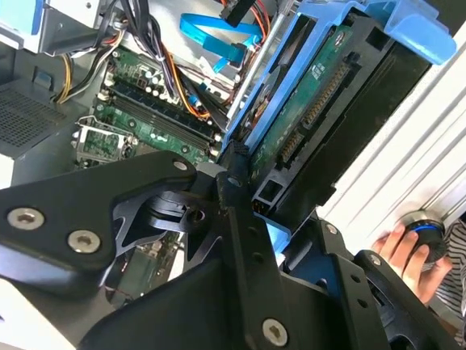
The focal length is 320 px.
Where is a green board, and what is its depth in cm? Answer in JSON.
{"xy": [304, 93], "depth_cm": 11.6}
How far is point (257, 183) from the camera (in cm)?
12.7
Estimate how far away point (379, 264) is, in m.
0.120
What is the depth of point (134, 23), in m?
0.291
